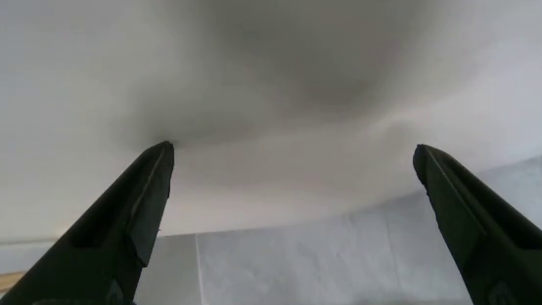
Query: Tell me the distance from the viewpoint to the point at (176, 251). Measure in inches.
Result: 34.0
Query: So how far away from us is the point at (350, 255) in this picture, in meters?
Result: 0.683
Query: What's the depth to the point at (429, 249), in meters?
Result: 0.595
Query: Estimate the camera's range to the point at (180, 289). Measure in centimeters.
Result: 83.1
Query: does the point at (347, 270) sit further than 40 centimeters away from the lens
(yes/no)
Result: yes
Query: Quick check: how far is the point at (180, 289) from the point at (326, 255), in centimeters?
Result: 40.2
